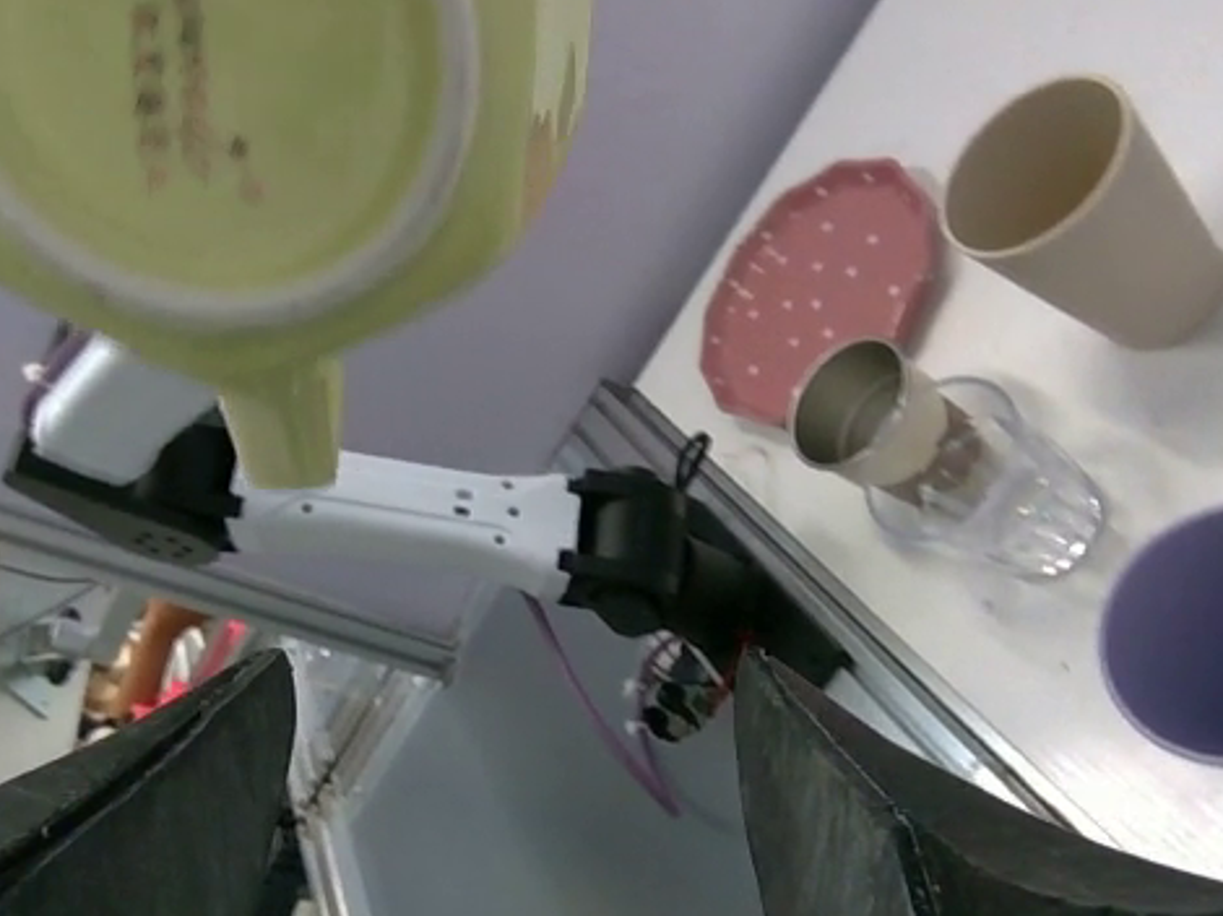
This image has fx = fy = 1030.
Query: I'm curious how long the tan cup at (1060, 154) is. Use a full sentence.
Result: Tip to tip, the tan cup at (1060, 154) measures about 136 mm.
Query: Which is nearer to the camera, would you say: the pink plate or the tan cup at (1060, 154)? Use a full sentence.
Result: Between the pink plate and the tan cup at (1060, 154), the one more in the foreground is the tan cup.
